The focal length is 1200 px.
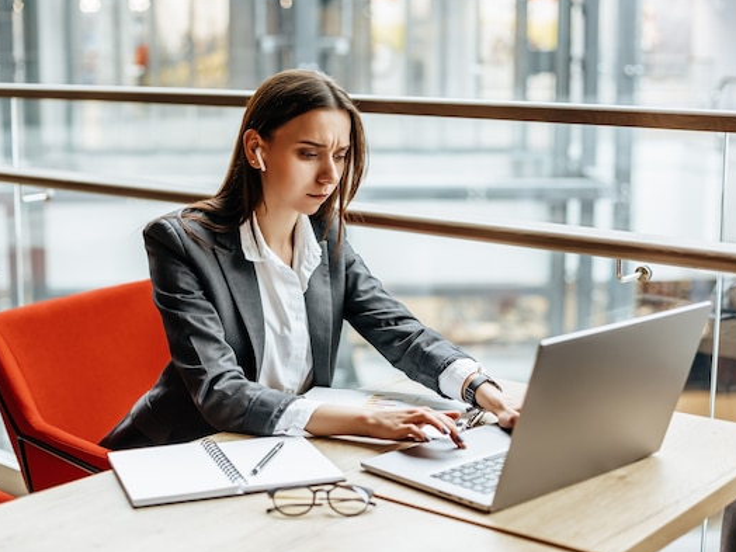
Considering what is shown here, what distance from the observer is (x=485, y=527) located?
1.54 metres

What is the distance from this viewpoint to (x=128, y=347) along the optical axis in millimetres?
2597

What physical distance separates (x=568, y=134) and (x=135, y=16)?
575 centimetres

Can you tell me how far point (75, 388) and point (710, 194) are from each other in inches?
565

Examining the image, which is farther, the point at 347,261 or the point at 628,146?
the point at 628,146

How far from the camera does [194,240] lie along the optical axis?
216cm

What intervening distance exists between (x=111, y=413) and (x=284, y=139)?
0.76m

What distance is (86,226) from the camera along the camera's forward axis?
13186 millimetres

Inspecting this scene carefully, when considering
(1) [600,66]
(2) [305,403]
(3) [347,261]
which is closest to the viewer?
(2) [305,403]

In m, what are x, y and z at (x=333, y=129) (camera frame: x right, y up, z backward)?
(-0.06, 0.26, -2.15)

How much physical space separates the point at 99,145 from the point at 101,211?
1.07 m

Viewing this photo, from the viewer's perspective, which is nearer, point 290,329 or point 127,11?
point 290,329

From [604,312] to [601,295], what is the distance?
486mm

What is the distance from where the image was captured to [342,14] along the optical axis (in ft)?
47.8

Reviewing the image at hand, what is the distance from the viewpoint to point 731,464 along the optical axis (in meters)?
1.81

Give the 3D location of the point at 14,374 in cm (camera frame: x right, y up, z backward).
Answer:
(-69, -19, -234)

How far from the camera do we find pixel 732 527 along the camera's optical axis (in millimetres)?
1983

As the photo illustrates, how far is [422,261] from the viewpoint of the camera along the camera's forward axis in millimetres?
15315

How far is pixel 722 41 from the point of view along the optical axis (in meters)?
16.9

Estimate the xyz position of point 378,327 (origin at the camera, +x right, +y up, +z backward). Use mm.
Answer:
(21, -102, -2349)

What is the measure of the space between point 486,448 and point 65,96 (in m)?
2.42

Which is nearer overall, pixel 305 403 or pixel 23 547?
pixel 23 547

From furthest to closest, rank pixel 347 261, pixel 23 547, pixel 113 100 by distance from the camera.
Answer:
pixel 113 100
pixel 347 261
pixel 23 547
